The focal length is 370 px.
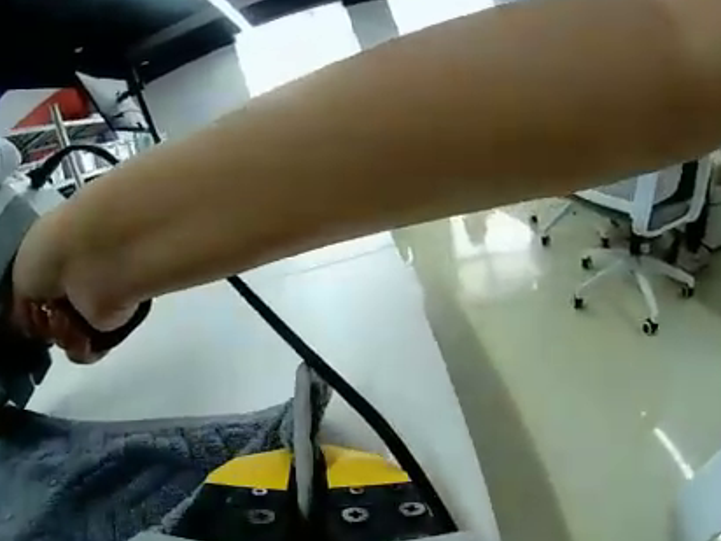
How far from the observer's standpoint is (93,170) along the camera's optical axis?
2.81 metres

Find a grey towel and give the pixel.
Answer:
(34, 522)

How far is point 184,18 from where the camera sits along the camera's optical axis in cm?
333.8

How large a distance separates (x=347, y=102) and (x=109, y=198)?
3.27 inches

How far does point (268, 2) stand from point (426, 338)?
520.0cm

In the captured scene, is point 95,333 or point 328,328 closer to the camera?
point 95,333

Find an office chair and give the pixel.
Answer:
(637,242)

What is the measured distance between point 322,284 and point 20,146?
11.574 feet

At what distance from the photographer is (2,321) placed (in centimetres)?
11.9

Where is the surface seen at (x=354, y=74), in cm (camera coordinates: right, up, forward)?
(0.0, 5.3, 9.1)

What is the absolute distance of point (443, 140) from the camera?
92 mm

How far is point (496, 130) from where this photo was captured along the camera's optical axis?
9.0cm

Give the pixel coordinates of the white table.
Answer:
(226, 338)

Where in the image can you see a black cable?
(322, 365)

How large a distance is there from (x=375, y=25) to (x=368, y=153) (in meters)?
5.46

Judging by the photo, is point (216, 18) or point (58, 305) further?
point (216, 18)

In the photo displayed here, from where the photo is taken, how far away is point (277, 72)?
4.60m

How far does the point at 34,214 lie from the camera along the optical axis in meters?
0.12

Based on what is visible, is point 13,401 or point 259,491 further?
point 13,401

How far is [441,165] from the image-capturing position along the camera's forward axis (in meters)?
0.10

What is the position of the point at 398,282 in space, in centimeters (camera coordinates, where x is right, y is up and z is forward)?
(2.5, -0.8, 24.1)
